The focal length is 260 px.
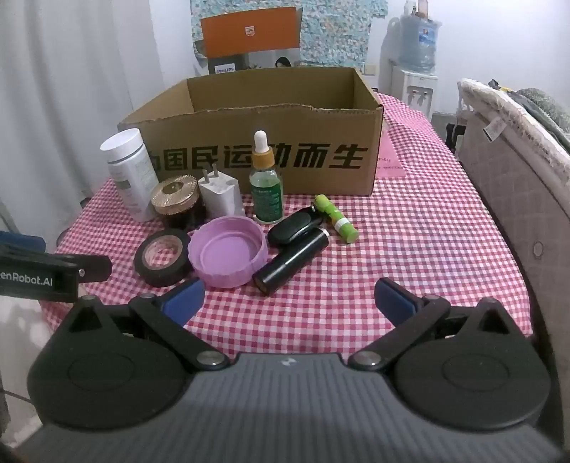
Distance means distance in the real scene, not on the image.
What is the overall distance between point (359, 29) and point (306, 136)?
165.4cm

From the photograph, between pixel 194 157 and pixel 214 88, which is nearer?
pixel 194 157

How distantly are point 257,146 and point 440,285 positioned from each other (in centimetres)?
21.1

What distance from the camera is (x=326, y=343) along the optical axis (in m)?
0.19

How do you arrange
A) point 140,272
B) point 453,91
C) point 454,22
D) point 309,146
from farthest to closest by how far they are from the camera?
point 453,91 → point 454,22 → point 309,146 → point 140,272

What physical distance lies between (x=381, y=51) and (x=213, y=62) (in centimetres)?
111.4

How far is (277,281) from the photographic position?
0.728 feet

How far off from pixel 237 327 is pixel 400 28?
1869mm

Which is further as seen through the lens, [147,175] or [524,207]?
[524,207]

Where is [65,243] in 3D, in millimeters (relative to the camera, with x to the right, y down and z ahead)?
(-313, 20, 276)

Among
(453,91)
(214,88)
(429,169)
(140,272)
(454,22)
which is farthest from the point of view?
(453,91)

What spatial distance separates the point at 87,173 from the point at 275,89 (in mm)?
1243

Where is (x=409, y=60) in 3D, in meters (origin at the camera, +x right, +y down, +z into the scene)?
(0.716, -1.029, 1.318)

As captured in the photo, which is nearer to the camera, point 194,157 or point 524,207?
point 194,157

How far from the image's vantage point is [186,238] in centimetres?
25.2

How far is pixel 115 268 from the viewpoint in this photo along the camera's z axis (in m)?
0.24

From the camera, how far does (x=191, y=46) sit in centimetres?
143.8

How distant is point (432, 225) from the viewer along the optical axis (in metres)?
0.27

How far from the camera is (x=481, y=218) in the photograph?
0.28m

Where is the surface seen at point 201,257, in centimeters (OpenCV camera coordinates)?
(-8.5, 2.7, 24.3)

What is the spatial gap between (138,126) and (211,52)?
98.1 centimetres

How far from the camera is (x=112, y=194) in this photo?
0.35 meters

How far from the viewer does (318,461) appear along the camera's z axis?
0.03 m
